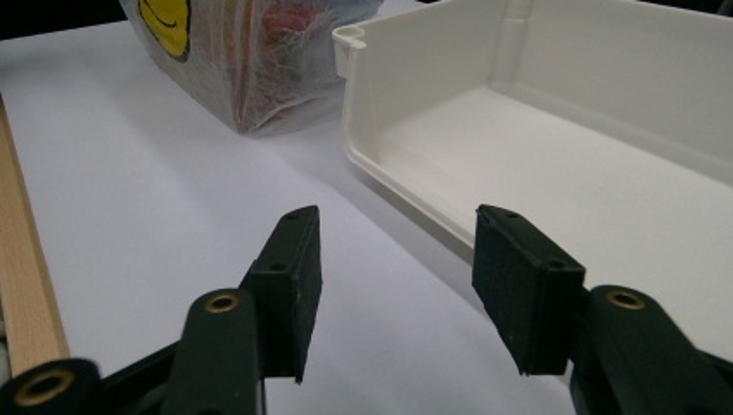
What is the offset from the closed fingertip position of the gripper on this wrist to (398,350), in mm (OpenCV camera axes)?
(5, 53, 50)

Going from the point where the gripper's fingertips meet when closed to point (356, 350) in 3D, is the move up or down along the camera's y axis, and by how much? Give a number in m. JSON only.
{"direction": "down", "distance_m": 0.053}

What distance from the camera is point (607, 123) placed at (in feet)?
0.952

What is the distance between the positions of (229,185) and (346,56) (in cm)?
11.1

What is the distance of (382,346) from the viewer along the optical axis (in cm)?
16.4

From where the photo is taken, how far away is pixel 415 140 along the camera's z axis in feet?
0.906

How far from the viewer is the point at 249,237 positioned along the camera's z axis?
211 mm

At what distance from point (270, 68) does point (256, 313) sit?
227mm

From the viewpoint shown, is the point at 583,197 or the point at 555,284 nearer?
the point at 555,284

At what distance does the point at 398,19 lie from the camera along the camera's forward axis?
9.60 inches

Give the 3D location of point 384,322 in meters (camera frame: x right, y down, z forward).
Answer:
(0.009, 0.052, 0.172)

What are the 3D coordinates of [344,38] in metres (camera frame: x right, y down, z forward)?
(-0.011, -0.096, 0.212)

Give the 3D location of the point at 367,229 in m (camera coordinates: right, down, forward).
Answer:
(0.001, 0.012, 0.215)

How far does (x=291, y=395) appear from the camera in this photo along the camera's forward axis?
0.489ft

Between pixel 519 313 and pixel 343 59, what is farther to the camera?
pixel 343 59

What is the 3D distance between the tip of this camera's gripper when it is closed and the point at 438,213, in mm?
84

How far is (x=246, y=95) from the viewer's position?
0.264 meters

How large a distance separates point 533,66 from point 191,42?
279 mm

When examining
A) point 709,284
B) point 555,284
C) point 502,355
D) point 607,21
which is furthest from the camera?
point 607,21

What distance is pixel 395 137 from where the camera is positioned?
11.00 inches

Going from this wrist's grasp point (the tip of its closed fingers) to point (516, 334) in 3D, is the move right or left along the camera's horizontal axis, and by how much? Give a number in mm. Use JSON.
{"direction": "right", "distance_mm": 23}

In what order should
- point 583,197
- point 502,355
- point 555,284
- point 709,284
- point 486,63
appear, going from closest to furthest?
1. point 555,284
2. point 502,355
3. point 709,284
4. point 583,197
5. point 486,63

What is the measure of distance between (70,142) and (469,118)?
1.024 ft

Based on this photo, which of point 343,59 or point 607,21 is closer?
point 343,59

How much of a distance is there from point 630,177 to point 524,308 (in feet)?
0.755

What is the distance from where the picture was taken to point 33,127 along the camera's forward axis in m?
0.304

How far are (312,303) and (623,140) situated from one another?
11.41 inches
